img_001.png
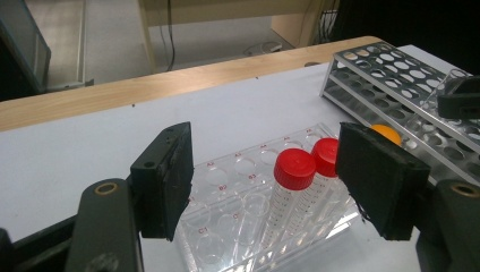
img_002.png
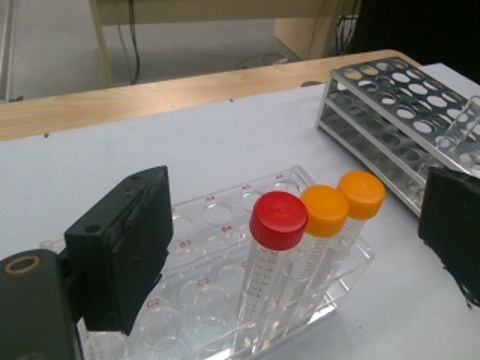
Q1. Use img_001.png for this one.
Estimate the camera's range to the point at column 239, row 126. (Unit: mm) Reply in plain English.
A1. In camera coordinates, the point at column 239, row 126 has a depth of 330 mm.

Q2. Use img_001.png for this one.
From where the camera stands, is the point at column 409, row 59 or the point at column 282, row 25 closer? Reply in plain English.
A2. In the comparison between the point at column 409, row 59 and the point at column 282, row 25, the closer to the camera is the point at column 409, row 59.

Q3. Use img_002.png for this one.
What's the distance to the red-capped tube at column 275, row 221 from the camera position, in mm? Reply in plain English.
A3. As far as I can tell, the red-capped tube at column 275, row 221 is 117 mm from the camera.

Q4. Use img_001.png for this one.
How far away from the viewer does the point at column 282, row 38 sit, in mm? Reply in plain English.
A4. In camera coordinates, the point at column 282, row 38 has a depth of 2155 mm.

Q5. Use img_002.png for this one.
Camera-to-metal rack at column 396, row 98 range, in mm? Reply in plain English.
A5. The metal rack at column 396, row 98 lies at roughly 293 mm from the camera.

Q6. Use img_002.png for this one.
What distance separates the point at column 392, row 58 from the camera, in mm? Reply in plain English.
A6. In camera coordinates, the point at column 392, row 58 has a depth of 352 mm.

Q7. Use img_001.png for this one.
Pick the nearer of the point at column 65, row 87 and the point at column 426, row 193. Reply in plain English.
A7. Between the point at column 65, row 87 and the point at column 426, row 193, the one closer to the camera is the point at column 426, row 193.

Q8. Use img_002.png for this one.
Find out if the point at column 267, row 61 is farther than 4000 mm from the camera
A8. No.

